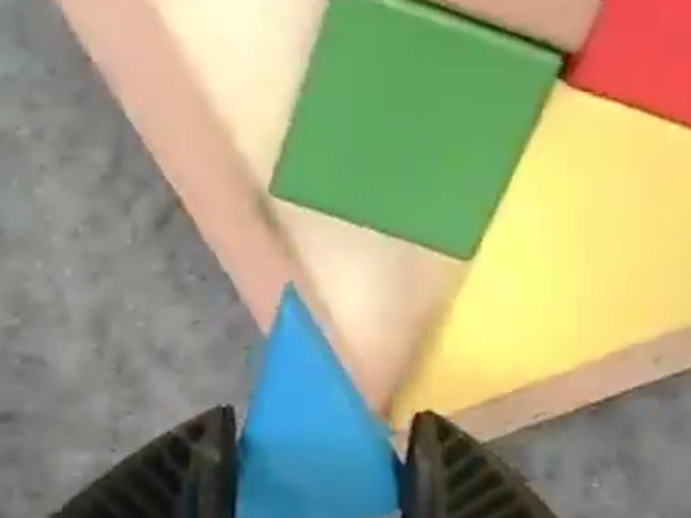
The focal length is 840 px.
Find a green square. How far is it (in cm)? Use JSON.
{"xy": [415, 115], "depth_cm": 12.8}
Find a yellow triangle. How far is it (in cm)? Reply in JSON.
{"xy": [641, 246], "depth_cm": 13.9}
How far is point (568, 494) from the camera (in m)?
0.17
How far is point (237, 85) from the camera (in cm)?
13.5
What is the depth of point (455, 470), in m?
0.11
